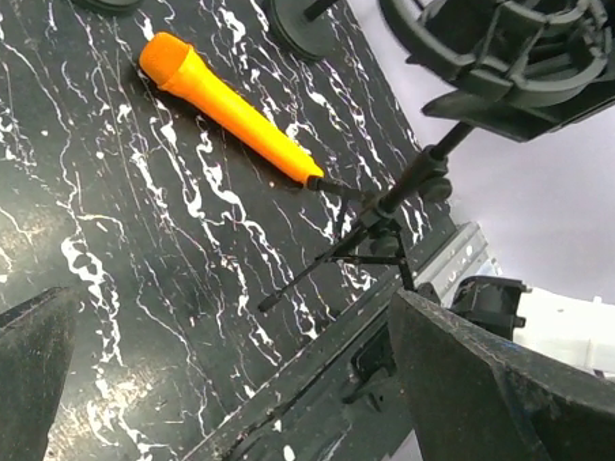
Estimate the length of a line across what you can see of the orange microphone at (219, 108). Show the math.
Real span: about 22.3 cm
Opposite edges: (148, 42), (302, 184)
Span in the image = sqrt((302 - 148)^2 + (184 - 42)^2) = 209 px
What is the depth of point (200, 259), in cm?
49.8
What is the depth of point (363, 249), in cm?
44.1
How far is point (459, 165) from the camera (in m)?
0.81
